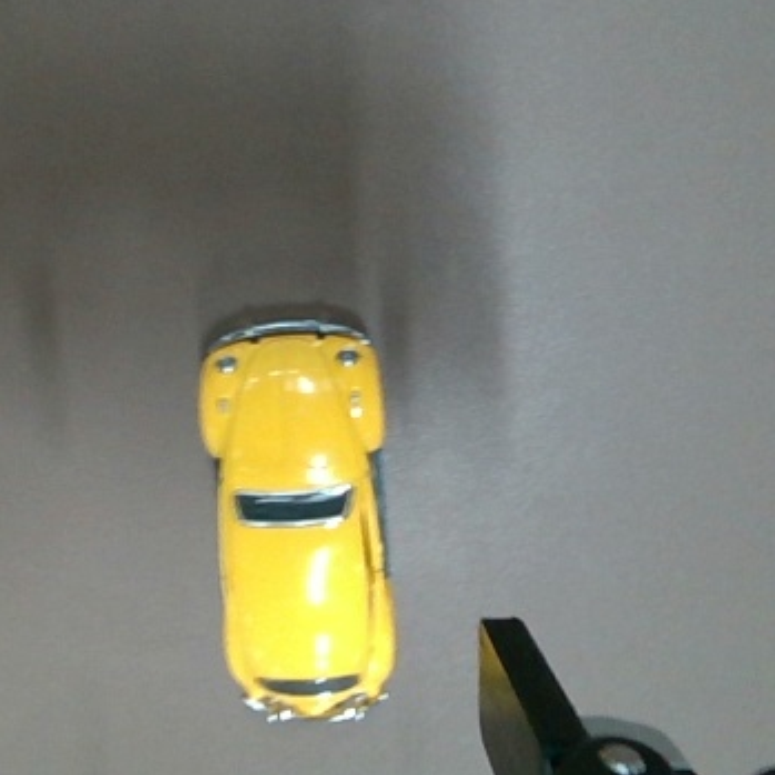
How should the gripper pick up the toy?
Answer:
Gently, across its narrow sides.
Compute the displacement from the fingertips to the car at (296, 527) in the end-effector frame.
Answer:
That's 0.5 in to the right, 0.4 in up and 1.1 in forward.
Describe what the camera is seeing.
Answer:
A shiny toy vehicle with yellow bodywork and silver trim sits on a plain grey surface, seen from above. Soft shadows fall across the surface, and part of a black gripper shows at the bottom right.
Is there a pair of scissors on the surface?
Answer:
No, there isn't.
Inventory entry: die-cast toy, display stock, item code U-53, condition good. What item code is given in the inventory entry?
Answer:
The item code is U-53.
